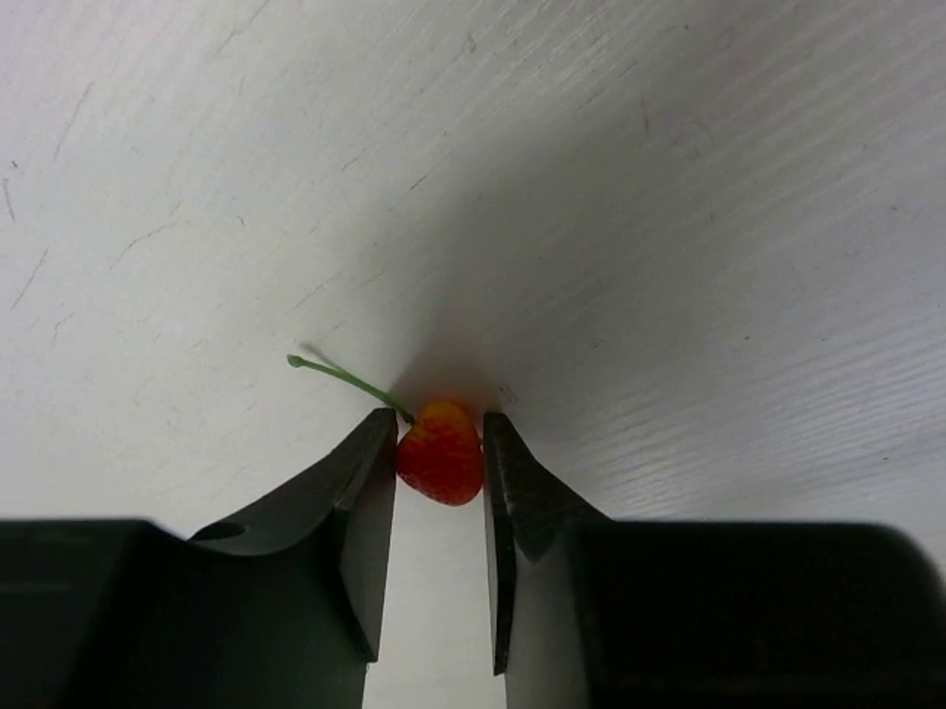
camera-to-lone cherry distance:
0.134 meters.
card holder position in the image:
Not in frame.
